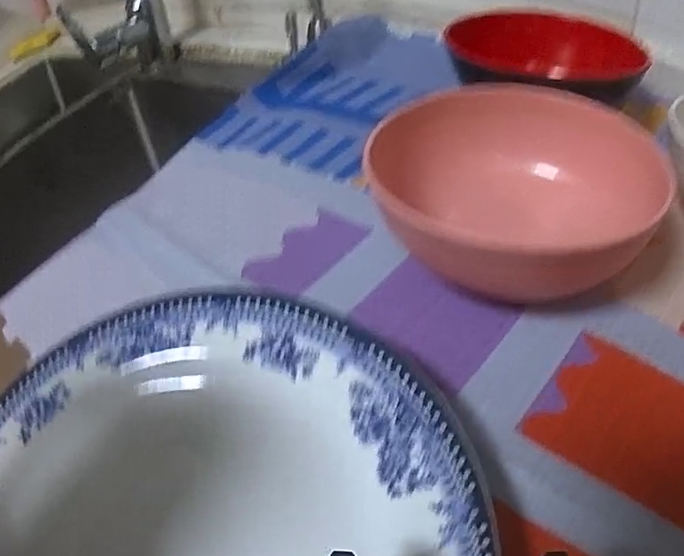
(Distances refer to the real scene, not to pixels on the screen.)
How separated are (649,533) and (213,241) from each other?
0.795ft

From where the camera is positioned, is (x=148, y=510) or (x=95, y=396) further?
(x=95, y=396)

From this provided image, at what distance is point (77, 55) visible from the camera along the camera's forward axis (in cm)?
76.4

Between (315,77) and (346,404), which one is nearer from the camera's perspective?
(346,404)

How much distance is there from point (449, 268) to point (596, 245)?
0.055 m

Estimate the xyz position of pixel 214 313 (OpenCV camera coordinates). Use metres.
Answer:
(-0.049, 0.012, 0.211)

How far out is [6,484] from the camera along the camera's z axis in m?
0.179

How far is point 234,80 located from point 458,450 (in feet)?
1.445

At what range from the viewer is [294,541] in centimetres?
15.6

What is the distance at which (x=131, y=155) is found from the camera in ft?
2.081

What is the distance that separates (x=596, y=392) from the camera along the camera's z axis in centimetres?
18.6

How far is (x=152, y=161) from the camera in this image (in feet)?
2.162

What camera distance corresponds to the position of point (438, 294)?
0.234 meters

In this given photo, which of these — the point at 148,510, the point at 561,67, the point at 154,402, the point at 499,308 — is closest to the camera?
the point at 148,510

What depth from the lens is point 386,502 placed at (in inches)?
5.86

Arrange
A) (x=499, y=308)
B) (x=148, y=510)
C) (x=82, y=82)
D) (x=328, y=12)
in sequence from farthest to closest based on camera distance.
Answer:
(x=82, y=82), (x=328, y=12), (x=499, y=308), (x=148, y=510)

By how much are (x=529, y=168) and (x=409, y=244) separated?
0.090 metres

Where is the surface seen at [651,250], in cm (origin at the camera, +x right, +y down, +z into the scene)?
(14.6, -2.0, 23.7)

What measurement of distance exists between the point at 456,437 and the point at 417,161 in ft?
0.462

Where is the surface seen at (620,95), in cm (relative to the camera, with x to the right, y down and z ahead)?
(14.0, -10.7, 26.0)

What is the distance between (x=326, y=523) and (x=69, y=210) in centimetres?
56.7

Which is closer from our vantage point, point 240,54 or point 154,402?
point 154,402

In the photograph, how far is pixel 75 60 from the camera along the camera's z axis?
2.535 ft
